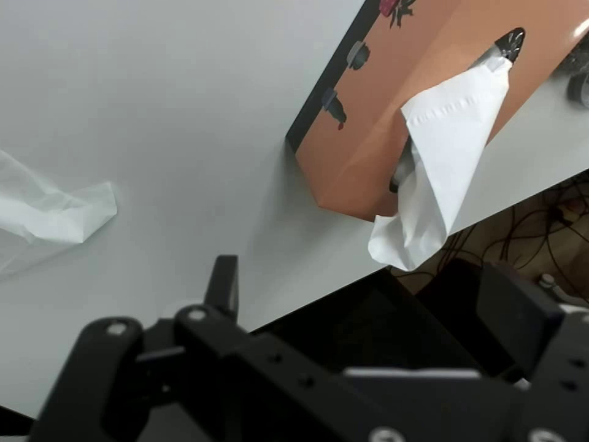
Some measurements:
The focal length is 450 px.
Which is the more distant of the spot at (577, 323) and the white tissue located at (451, 129)?
the white tissue located at (451, 129)
Which is the more distant of the spot at (438, 93) and the spot at (43, 363)?
the spot at (43, 363)
Which is the more distant of the spot at (259, 113) and the spot at (490, 423)?
the spot at (259, 113)
camera to the spot at (28, 162) distance pls
Roughly is fine.
~431 millimeters
